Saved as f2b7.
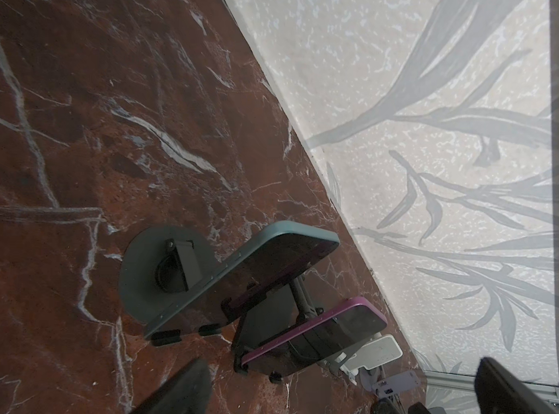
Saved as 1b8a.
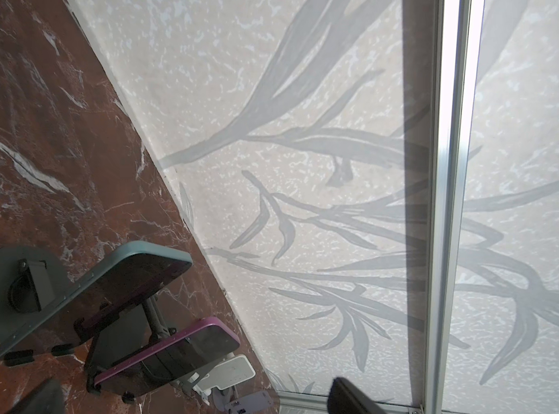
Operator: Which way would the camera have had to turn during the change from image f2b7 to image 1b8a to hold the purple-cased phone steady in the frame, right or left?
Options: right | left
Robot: left
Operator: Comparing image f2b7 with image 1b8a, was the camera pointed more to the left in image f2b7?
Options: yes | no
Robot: yes
